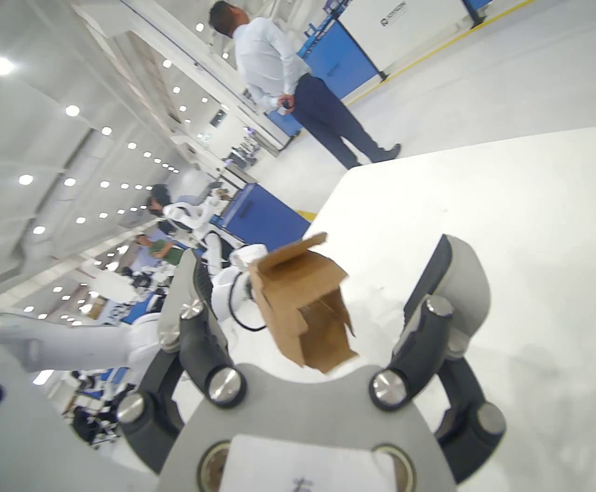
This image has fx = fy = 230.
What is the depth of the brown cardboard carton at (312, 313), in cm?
22.8
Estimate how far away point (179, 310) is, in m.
0.087
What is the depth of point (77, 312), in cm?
461.6
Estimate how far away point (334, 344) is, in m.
0.238
